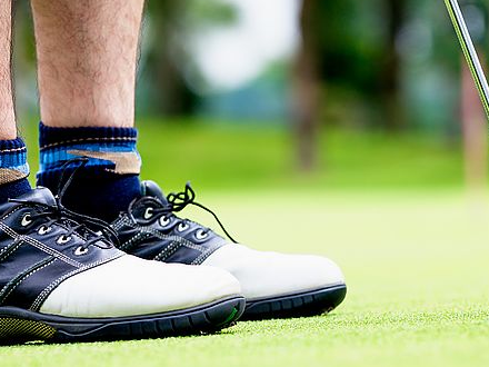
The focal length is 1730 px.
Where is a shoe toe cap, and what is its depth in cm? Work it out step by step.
Pixel: (138, 288)
Opposite edges: (47, 297), (238, 281)
Apparent size = √((238 - 47)² + (297 - 281)²) = 192 px
True size ≈ 16.0 cm
Depth = focal length × true size / apparent size = 1730 × 16.0 / 192 = 144.2 cm
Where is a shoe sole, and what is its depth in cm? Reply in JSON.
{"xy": [53, 327], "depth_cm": 144.9}
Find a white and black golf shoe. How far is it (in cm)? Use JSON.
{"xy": [47, 285], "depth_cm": 145.2}
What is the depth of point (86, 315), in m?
1.45
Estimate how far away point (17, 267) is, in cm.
145.8
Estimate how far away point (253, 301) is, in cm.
160.6
